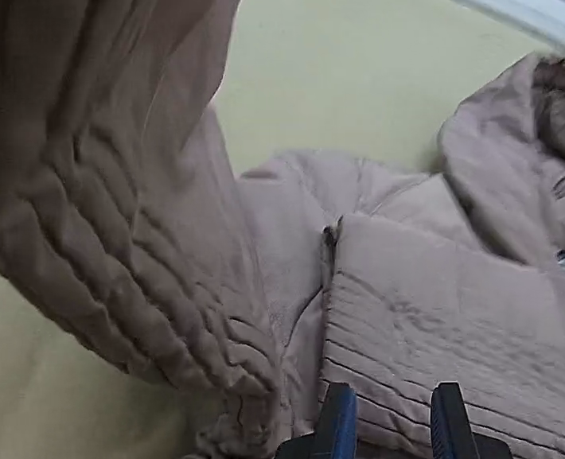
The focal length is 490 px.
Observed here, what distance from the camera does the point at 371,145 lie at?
32.5cm

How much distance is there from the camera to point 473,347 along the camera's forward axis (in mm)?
174

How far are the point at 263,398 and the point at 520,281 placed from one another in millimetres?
140

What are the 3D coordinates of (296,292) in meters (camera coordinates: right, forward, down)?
(0.005, 0.192, 0.024)

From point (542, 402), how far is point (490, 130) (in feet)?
0.835

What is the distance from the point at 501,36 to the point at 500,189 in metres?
0.745

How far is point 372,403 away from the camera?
0.147 metres

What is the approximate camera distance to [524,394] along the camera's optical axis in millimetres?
160

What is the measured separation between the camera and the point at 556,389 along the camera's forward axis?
164mm

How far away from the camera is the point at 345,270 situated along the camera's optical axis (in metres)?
0.190

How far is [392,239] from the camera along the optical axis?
210 mm

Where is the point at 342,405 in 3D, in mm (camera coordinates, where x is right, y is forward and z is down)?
(12, 100, 37)

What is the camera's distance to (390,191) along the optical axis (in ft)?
0.892

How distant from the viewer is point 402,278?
0.194 meters

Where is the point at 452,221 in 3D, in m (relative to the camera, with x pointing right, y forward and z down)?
(0.096, 0.269, -0.005)
